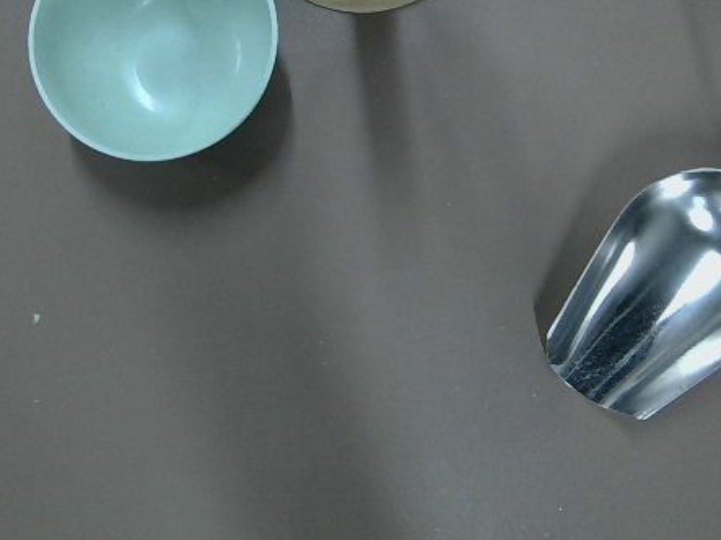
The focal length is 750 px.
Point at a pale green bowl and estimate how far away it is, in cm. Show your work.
Location: (153, 25)
Edges: (28, 38), (275, 38)
Size in pixels = 275 - 28 = 247 px
Physical size ≈ 13.3 cm
Distance = focal length × physical size / size in pixels = 750 × 13.3 / 247 = 40.4 cm
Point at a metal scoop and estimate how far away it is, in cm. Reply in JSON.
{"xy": [692, 274], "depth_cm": 40.8}
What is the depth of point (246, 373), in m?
0.440
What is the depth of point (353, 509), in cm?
43.1
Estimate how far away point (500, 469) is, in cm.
42.9
